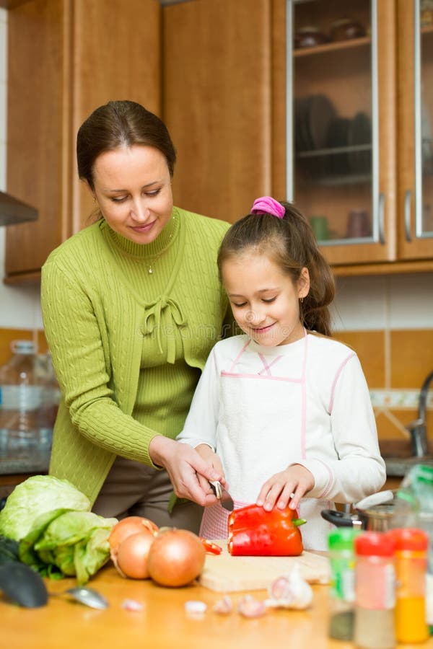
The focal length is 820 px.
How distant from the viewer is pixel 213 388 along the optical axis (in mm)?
1536

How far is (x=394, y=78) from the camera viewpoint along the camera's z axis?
2.49 m

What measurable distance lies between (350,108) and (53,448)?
1.52 metres

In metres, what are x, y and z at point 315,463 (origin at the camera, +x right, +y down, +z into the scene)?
(0.15, 0.21, 1.26)

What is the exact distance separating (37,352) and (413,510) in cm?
236

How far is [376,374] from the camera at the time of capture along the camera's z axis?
2805 millimetres

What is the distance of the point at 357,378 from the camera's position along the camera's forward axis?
1408 mm

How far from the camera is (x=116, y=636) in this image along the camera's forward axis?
803mm

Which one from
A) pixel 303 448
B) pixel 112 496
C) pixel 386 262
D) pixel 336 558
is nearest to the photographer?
pixel 336 558

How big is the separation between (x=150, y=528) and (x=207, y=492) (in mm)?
205

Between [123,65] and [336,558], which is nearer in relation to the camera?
[336,558]

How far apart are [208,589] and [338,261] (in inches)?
66.8

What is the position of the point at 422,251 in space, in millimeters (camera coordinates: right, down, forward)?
(610, -217, 2436)

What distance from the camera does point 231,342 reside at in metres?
1.57

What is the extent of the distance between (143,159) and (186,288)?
0.30 meters

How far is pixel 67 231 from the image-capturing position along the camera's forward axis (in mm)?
2639

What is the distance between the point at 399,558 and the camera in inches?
30.9

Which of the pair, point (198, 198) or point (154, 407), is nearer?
point (154, 407)

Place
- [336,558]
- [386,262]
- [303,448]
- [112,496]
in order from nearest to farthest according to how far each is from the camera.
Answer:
[336,558] → [303,448] → [112,496] → [386,262]

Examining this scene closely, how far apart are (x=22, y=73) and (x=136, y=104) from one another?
1489 millimetres

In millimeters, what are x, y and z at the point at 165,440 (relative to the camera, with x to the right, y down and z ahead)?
(-86, 195, 1384)

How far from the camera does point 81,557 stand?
1020 mm

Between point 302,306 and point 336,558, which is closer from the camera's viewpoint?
point 336,558
